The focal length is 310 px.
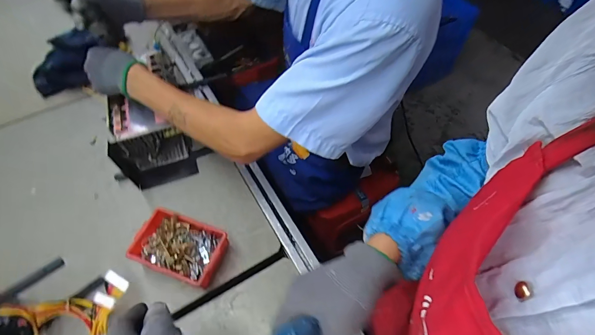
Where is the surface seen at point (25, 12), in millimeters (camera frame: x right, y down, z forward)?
(-722, -410, 832)

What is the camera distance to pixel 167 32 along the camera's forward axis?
3.141 ft

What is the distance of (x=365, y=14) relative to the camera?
1.193 ft

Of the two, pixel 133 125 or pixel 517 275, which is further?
pixel 133 125

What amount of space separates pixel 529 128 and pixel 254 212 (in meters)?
0.485

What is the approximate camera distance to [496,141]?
0.918 ft

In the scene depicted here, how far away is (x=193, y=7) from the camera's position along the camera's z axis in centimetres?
70.2

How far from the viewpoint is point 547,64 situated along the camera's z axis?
0.233m

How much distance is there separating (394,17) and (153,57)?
0.548m

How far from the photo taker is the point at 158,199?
625 mm

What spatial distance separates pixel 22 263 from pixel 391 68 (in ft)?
2.390

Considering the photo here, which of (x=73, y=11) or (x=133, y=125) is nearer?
(x=73, y=11)

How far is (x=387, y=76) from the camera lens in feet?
1.375

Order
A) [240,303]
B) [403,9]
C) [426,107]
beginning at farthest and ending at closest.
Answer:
[426,107], [240,303], [403,9]

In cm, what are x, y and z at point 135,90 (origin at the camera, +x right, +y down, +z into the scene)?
(-27.6, -13.2, 53.4)

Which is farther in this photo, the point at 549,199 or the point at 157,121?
the point at 157,121

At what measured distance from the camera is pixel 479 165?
0.345 meters

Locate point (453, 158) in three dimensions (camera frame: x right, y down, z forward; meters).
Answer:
(0.178, -0.011, 0.357)

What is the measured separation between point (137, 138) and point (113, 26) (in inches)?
9.08

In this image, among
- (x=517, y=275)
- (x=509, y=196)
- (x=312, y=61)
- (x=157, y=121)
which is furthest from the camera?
(x=157, y=121)

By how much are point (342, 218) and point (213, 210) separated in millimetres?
416

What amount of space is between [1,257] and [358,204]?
79.0 cm

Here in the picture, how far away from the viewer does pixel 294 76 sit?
0.440 metres
